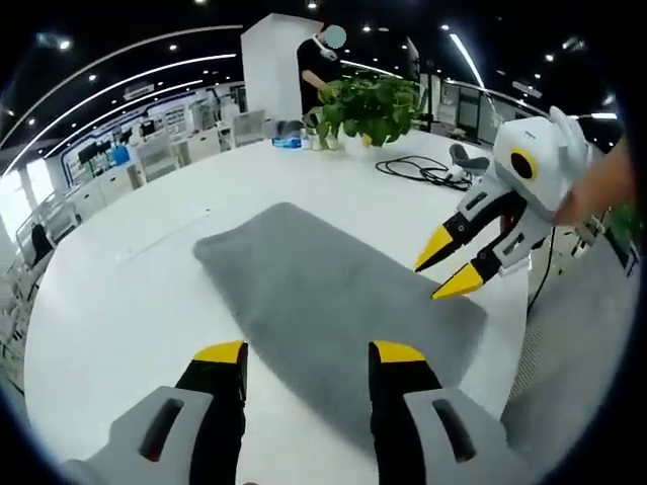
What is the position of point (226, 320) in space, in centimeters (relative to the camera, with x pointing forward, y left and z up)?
(21.5, 11.0, -8.8)

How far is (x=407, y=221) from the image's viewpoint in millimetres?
372

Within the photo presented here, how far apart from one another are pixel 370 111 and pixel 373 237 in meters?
0.459

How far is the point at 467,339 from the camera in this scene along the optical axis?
0.599ft

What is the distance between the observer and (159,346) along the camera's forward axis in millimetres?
175

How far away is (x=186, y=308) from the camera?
0.224 meters

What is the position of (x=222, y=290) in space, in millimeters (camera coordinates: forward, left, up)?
(252, 131, -61)

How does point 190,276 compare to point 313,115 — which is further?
point 313,115

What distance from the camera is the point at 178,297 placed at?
0.780ft

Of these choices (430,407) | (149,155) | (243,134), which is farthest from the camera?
(243,134)

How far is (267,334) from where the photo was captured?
0.204m

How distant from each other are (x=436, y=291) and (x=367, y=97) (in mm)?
600

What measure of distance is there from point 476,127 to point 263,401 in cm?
758.2

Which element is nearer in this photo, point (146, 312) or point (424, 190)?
point (146, 312)

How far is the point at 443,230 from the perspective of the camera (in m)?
0.191

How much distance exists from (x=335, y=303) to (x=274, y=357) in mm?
92

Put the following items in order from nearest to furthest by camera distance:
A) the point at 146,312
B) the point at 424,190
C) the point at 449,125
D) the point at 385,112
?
1. the point at 146,312
2. the point at 424,190
3. the point at 385,112
4. the point at 449,125

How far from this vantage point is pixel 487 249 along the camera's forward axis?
0.504ft

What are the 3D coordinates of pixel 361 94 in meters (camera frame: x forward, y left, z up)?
(0.534, -0.120, 0.450)

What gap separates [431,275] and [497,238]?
4.89 inches

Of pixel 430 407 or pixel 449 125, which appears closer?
pixel 430 407

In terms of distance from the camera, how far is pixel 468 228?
0.178 metres

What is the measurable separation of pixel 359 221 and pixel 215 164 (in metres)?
0.697
